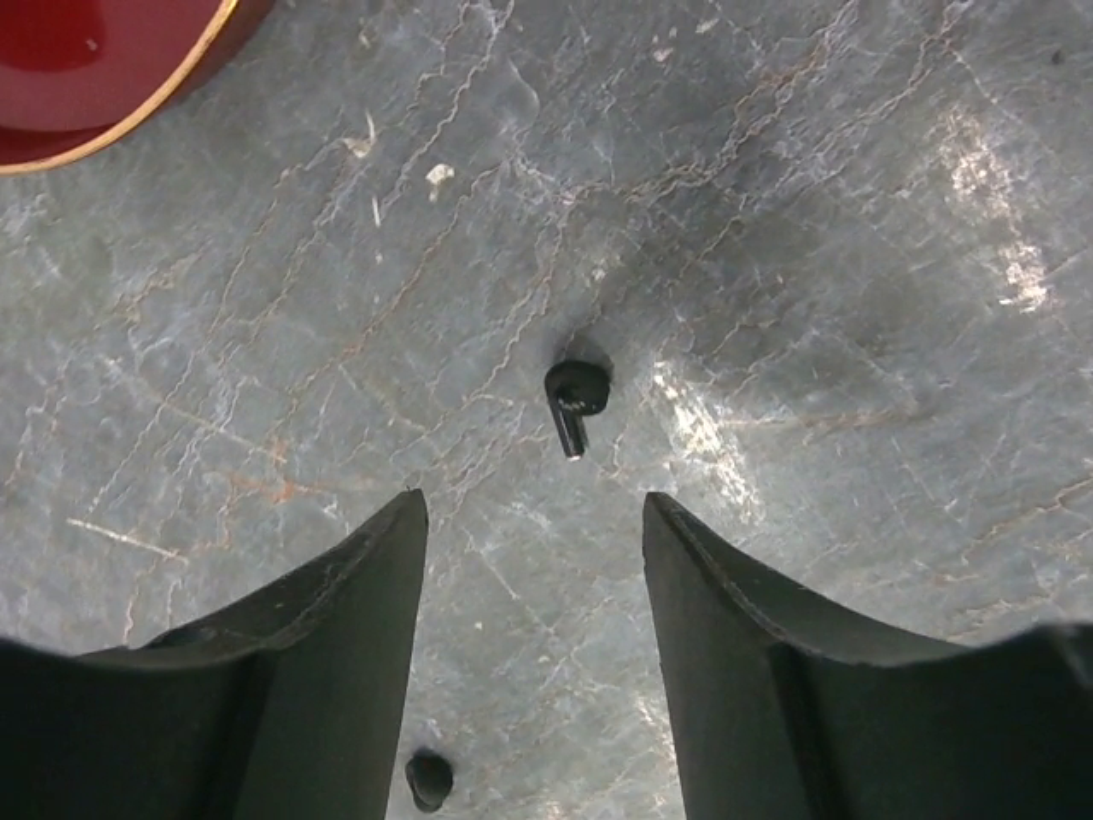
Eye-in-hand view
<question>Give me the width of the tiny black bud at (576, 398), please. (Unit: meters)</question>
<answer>0.016 m.</answer>
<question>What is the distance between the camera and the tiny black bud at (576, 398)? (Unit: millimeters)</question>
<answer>180 mm.</answer>
